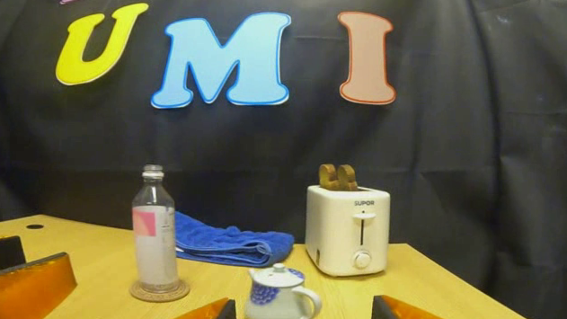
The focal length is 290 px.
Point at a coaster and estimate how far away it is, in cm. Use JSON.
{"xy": [155, 296], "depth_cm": 33.7}
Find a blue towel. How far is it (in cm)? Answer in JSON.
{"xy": [239, 247], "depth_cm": 53.5}
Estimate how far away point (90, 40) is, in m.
0.582
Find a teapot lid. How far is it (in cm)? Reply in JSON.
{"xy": [275, 277], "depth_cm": 31.3}
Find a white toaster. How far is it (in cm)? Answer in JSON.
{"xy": [347, 214], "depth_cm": 46.3}
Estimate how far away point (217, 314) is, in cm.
12.1
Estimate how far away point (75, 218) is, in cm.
66.1
